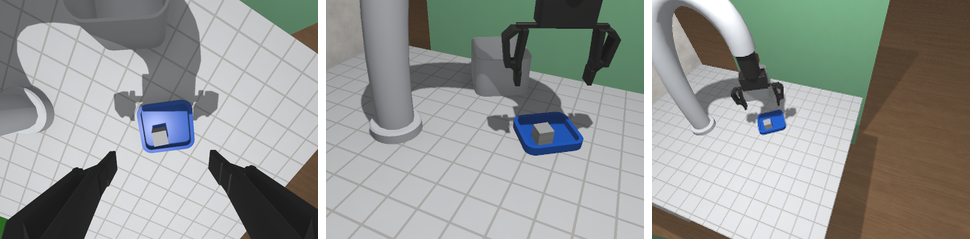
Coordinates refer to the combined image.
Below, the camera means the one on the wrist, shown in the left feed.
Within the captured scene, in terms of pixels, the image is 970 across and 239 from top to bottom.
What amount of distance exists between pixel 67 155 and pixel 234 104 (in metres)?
0.361

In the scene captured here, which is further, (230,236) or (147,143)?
(230,236)

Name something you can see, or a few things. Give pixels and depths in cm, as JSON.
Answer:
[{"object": "tray", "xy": [169, 119], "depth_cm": 23.4}, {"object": "cube", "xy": [159, 136], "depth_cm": 21.4}]

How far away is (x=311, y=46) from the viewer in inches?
35.77

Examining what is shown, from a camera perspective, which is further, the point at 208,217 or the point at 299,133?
the point at 208,217

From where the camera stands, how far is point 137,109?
0.233m

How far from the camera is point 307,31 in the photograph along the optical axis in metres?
0.887

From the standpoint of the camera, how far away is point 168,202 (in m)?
0.279

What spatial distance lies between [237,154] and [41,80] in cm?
41.7

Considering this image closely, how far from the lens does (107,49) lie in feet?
0.693

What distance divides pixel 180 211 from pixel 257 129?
25.3 centimetres

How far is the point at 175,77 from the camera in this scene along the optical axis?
22.1cm

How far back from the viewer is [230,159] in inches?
10.09

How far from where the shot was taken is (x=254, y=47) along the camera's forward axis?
211 mm

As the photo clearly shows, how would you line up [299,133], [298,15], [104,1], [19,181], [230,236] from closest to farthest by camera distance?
[104,1]
[299,133]
[19,181]
[230,236]
[298,15]

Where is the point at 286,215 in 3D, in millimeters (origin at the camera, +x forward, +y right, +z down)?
(71, 77, 58)

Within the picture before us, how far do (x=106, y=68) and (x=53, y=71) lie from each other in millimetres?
99

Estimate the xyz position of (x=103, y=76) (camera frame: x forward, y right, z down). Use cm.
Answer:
(22.1, -10.3, -7.9)
